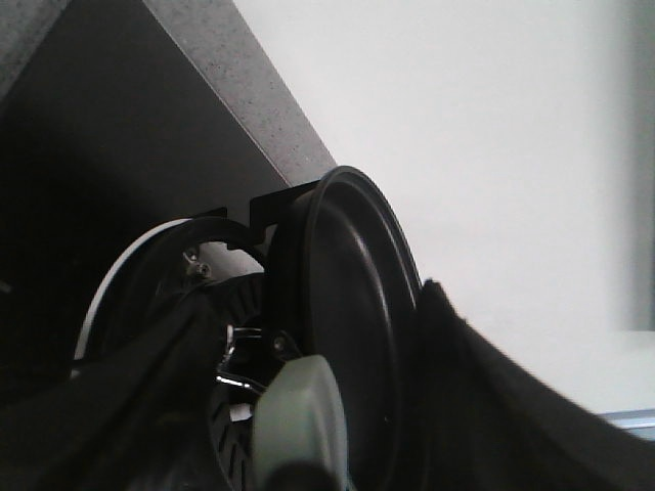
- Quick one: depth of the point at (x=532, y=476), in m?
- 0.070 m.
- Quick one: depth of the point at (x=537, y=451), in m?
- 0.069 m.
- Quick one: depth of the point at (x=140, y=276), in m?
- 0.198 m.
- Quick one: depth of the point at (x=127, y=409), in m?
- 0.076 m.
- Quick one: depth of the point at (x=29, y=361), in m?
- 0.170 m.
